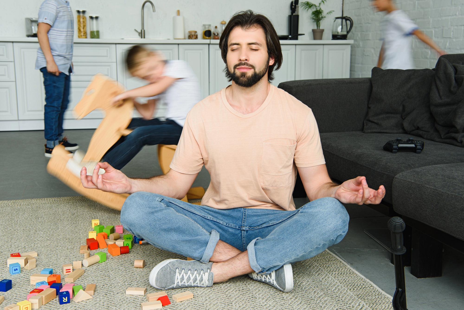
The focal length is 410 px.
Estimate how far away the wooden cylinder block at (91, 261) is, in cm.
155.8
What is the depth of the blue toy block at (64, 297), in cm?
127.5
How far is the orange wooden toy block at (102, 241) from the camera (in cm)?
171.4
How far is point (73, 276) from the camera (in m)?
1.44
